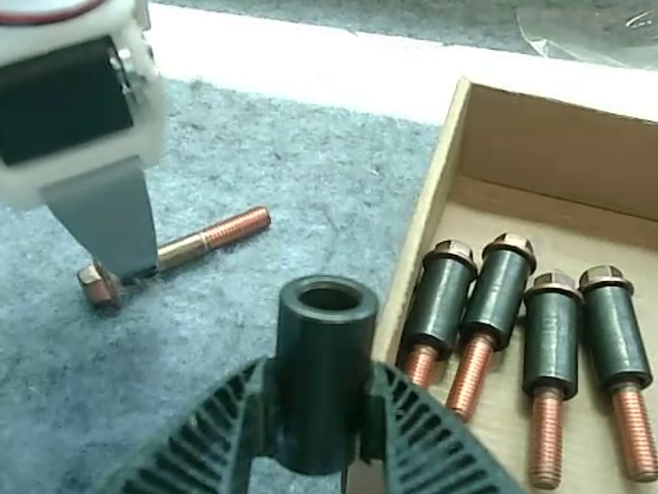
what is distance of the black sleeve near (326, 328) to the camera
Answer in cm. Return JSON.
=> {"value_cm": 11.2}
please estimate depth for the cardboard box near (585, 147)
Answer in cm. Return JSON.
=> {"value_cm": 24.6}
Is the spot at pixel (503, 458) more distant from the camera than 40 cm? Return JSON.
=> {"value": false}
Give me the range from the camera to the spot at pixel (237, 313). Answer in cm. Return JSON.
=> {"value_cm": 23.1}
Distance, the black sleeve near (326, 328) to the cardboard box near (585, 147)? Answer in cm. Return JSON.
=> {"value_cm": 17.7}
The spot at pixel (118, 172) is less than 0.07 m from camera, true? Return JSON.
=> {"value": false}
